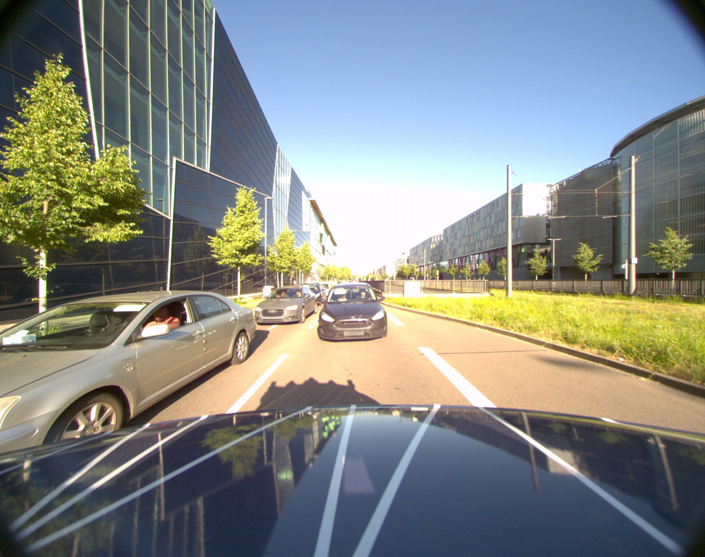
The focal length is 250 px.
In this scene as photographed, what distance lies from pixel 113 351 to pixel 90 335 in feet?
4.80

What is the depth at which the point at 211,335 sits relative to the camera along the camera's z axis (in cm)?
394

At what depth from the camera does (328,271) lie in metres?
68.8

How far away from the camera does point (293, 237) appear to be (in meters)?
25.7

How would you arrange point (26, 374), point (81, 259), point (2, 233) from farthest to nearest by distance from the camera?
point (81, 259) > point (2, 233) > point (26, 374)

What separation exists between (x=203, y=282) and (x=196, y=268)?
4.18 feet

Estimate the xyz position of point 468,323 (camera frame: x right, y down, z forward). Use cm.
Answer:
(394, 145, 853)

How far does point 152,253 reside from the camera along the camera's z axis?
47.7 ft

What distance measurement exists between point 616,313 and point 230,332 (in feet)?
45.4

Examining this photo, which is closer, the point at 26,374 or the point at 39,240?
the point at 26,374

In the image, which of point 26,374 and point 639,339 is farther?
point 639,339

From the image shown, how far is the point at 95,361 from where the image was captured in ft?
7.72

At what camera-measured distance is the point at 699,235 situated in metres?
32.6

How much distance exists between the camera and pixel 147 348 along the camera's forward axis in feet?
8.75

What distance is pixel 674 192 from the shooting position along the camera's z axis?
34762 mm

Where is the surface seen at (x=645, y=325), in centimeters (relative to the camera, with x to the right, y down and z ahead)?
(905, 137, 770)

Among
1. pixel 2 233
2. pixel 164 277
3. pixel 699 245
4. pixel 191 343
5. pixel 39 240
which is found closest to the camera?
pixel 191 343

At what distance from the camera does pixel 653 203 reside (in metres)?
36.8

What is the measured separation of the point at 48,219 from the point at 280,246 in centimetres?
2047

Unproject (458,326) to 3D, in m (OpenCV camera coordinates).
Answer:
(3.58, 1.53, 8.45)

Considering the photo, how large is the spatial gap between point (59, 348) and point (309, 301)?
767 centimetres

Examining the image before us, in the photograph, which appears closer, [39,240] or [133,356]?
[133,356]

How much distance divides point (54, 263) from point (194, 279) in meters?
8.41
